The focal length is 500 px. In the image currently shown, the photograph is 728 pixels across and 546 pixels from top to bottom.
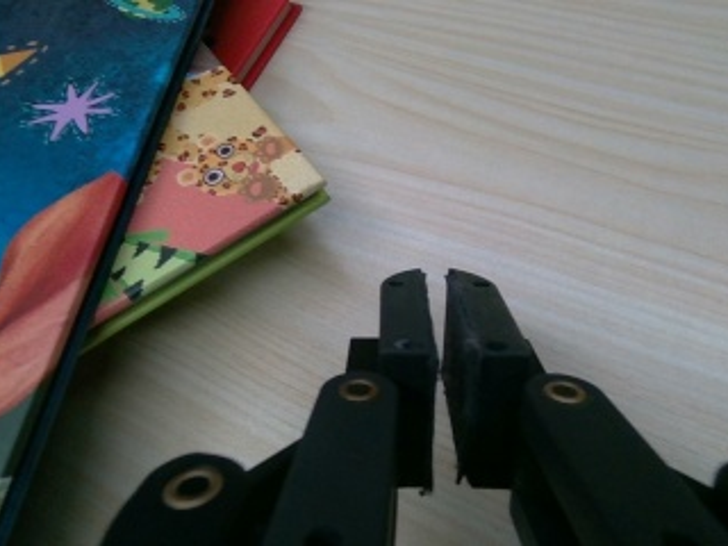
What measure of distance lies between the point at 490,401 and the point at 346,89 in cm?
14.0

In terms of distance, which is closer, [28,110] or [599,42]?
[28,110]

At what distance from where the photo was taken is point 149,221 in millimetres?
123

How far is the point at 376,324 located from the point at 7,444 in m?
0.08

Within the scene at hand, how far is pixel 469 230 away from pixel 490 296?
61 mm

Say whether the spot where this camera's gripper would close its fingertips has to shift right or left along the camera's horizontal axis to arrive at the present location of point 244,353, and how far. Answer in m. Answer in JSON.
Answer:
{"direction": "left", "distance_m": 0.046}

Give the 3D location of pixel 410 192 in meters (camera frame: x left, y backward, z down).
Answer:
(-0.015, -0.157, -0.026)

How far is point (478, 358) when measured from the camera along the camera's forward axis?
0.241 feet

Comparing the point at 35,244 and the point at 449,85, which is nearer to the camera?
the point at 35,244

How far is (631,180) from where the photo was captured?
15.0 cm

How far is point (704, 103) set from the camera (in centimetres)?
16.1

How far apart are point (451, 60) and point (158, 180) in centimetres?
11.6

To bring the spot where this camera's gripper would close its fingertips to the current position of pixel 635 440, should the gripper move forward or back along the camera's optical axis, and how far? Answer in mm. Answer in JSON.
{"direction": "back", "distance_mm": 54}

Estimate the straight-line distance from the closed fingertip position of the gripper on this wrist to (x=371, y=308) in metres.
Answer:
0.03

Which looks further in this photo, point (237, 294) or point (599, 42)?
point (599, 42)

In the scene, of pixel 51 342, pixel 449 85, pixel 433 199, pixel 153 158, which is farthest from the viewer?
pixel 449 85

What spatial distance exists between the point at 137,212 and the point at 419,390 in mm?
88

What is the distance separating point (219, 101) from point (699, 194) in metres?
0.14

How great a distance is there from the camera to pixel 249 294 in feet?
0.48

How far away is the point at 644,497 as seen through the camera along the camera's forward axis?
4.9 centimetres

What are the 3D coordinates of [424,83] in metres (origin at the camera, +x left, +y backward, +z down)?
(-0.022, -0.179, -0.069)

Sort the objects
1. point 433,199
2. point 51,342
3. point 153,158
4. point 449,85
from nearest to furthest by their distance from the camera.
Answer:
point 51,342, point 153,158, point 433,199, point 449,85

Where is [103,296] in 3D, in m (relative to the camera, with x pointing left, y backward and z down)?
(0.059, -0.114, 0.005)

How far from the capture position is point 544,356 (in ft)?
0.42

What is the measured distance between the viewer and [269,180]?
127mm

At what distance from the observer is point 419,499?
0.375ft

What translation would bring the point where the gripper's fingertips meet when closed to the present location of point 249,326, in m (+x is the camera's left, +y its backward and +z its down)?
(0.046, -0.030, 0.007)
